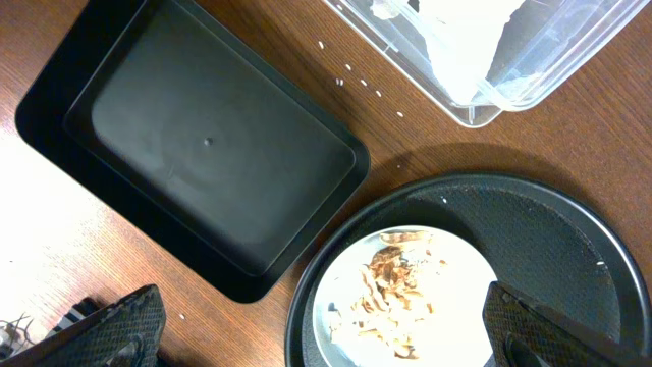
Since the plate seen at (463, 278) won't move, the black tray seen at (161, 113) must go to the right in the image to meet it.
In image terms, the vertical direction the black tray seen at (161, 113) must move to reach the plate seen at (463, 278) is down.
